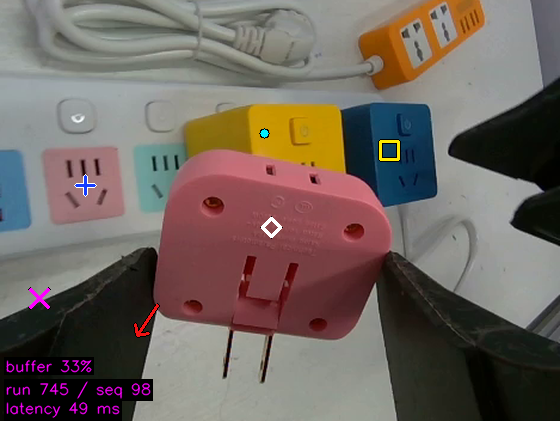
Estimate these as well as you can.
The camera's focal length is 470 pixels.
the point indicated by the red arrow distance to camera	0.13m.
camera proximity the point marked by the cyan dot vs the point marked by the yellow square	The point marked by the cyan dot.
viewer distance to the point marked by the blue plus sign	0.22m.
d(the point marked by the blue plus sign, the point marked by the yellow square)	0.16m.
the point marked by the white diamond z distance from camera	0.13m.
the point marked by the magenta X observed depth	0.23m.
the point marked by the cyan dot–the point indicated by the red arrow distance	0.11m.
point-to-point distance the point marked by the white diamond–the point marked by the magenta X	0.16m.
